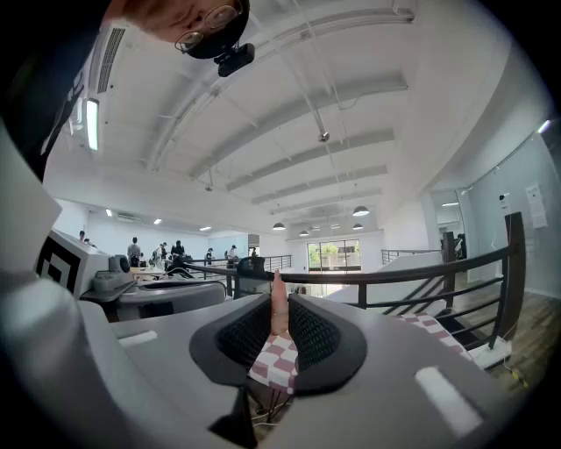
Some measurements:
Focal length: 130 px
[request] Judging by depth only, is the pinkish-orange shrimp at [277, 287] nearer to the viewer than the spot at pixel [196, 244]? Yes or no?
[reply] yes
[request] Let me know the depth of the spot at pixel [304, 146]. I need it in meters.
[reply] Approximately 3.064 m.
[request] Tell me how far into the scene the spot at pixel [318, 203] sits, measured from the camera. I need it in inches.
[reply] It's roughly 227.6 in from the lens.
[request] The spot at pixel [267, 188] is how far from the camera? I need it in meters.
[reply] Maybe 4.998 m.
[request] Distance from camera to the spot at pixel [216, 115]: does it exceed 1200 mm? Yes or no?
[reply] yes
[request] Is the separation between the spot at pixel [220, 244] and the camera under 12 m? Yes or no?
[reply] yes
